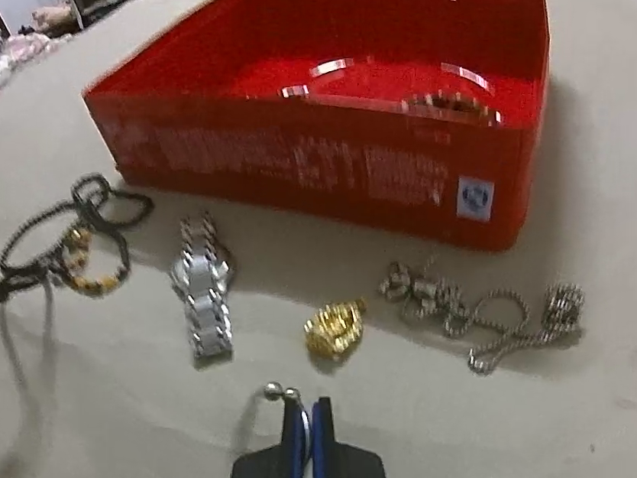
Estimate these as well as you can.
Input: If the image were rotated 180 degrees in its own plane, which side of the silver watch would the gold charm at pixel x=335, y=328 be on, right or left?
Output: Left.
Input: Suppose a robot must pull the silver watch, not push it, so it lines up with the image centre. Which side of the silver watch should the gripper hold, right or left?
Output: Right.
